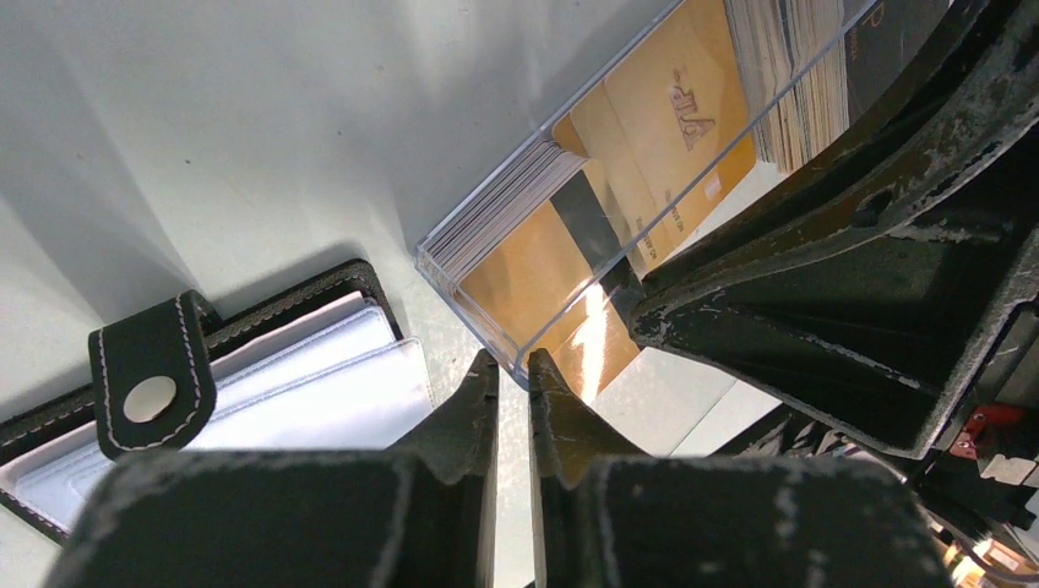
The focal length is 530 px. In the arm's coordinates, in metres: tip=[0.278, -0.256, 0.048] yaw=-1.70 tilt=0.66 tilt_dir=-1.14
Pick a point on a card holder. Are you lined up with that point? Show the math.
Card holder: at (315, 368)
Where the gripper would land if it went straight down: (489, 335)
Offset right in the image ~ -0.048 m
Offset up in the image ~ -0.004 m
Image right, in the arm's axes = (cos(yaw), sin(yaw)) = (cos(-1.70), sin(-1.70)) = (-0.129, -0.992)
Image up, in the arm's axes = (-sin(yaw), cos(yaw)) = (0.992, -0.129)
Move = offset right * image right + offset up * image up = -0.048 * (-0.129, -0.992) + (-0.004) * (0.992, -0.129) = (0.002, 0.048) m
Goal = tip + move = (0.278, -0.256) + (0.002, 0.048) = (0.280, -0.208) m
Length of the move = sqrt(0.002**2 + 0.048**2) = 0.048 m
Lined up (within 0.02 m)? 0.048 >= 0.02, so no
